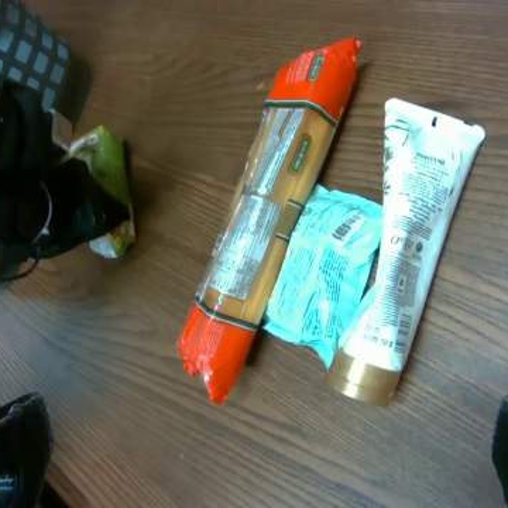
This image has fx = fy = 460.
Operator: Quick check: is the gold cap at 360,380 less than 0.014 m wide?
(1) No
(2) Yes
Robot: 1
Operator: Which direction, right or left, gets the teal packet over to the white tube?
(1) left
(2) right
Robot: 2
Operator: To place the teal packet at the white tube, would a person move it down or up in the picture?
(1) up
(2) down
Robot: 1
